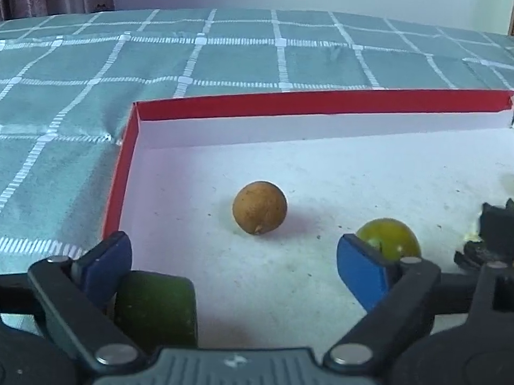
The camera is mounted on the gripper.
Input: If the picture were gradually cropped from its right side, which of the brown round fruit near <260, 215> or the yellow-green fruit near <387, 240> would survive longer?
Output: The brown round fruit.
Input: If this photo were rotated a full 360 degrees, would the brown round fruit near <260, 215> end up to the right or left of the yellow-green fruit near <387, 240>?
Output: Left.
